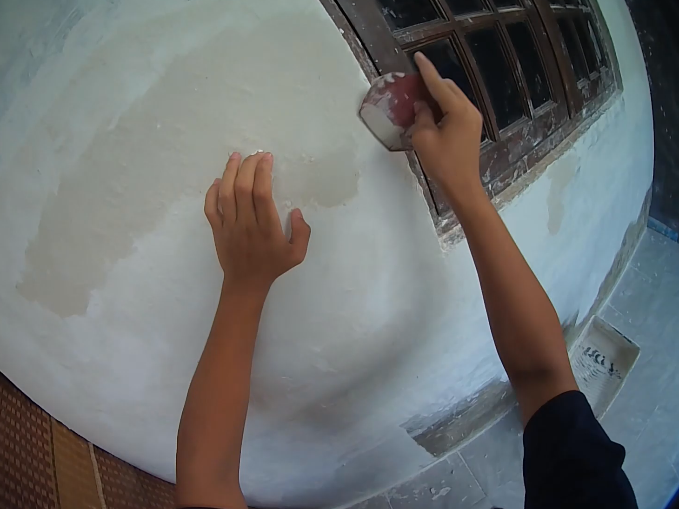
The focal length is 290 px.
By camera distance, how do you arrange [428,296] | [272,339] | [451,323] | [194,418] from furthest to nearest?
[451,323]
[428,296]
[272,339]
[194,418]

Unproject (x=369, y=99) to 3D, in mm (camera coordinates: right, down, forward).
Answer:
(38, -171, 284)

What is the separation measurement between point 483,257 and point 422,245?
5.89 inches

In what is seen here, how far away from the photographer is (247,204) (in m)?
0.262

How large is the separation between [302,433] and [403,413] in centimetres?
27.6

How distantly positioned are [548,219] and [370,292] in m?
0.466

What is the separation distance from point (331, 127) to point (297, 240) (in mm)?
137

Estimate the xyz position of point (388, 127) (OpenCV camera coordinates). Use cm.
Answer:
(6.0, -14.6, 30.6)

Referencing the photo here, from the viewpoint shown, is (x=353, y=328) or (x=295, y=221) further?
(x=353, y=328)

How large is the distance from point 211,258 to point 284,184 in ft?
0.415

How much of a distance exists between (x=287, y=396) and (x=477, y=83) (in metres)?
0.642

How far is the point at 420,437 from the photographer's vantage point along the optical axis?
78.7cm

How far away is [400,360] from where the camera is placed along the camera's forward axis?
0.523 m

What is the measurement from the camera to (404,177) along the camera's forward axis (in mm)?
361

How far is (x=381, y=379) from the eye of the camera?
53.5 centimetres

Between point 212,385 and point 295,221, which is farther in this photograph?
point 295,221

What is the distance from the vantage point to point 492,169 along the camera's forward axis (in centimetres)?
44.7

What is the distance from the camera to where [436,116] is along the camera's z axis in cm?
25.7

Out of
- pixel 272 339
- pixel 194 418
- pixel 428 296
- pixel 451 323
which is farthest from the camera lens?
pixel 451 323

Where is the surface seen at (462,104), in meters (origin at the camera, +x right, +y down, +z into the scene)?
(0.117, -0.135, 0.218)

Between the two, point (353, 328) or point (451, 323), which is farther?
point (451, 323)

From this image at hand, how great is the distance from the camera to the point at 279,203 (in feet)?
1.065

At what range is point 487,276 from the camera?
27.3cm
